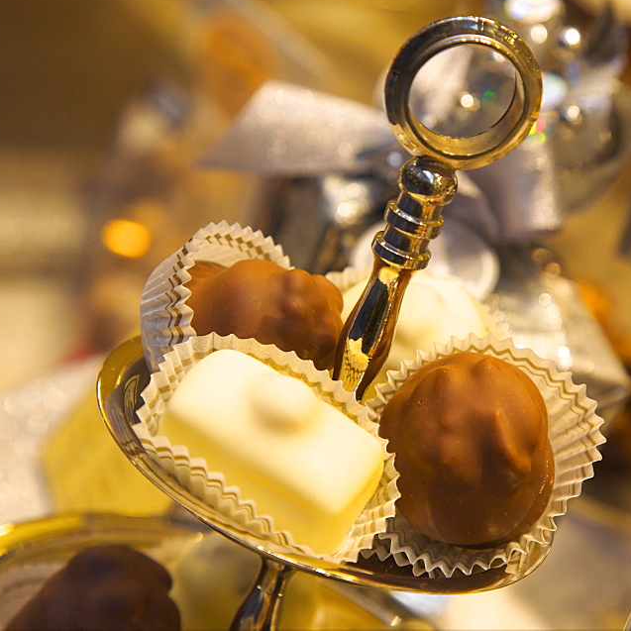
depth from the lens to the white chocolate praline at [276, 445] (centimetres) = 18
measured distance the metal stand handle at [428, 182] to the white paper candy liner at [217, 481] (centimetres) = 5
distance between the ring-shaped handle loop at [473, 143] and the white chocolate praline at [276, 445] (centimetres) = 5
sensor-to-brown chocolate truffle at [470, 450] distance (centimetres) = 19
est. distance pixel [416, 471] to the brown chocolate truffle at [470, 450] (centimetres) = 1
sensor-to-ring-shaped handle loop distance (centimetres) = 18
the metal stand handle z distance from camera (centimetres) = 18
